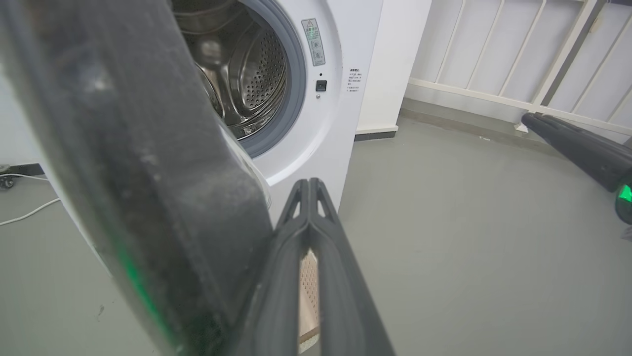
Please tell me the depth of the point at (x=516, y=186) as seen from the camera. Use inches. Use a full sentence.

Looking through the camera, the point at (x=516, y=186) is about 45.1 in away.

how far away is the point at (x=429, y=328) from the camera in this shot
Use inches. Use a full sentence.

The distance between the camera and the point at (x=429, y=328) comes out to 23.2 in.

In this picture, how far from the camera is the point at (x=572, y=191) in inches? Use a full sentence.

Looking through the camera, the point at (x=572, y=191) is about 45.6 in away.

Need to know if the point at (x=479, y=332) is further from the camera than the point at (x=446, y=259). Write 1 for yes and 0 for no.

0

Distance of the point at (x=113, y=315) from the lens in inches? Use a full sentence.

The camera sees the point at (x=113, y=315) at a depth of 21.4 in.

